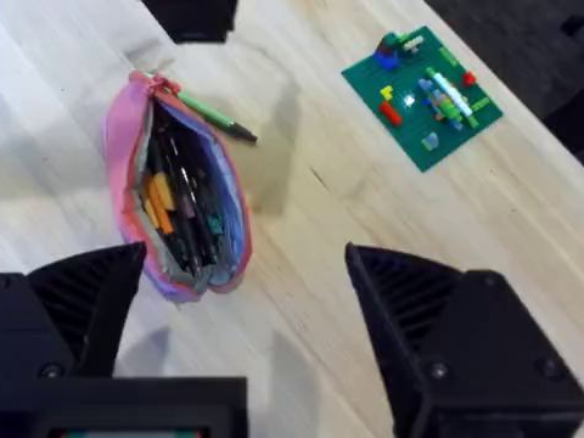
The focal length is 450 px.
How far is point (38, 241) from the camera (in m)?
0.426
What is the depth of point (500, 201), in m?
0.540
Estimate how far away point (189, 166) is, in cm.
43.7
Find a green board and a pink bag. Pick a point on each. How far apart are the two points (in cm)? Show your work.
Green board: pixel (366, 77), depth ≈ 56.0 cm
Pink bag: pixel (183, 287), depth ≈ 38.5 cm
Offset across the image ≈ 31.5 cm
Depth offset = 56.0 − 38.5 = 17.5 cm
Total distance = √(offset across the image² + depth offset²) = √(31.5² + 17.5²) = 36.0 cm
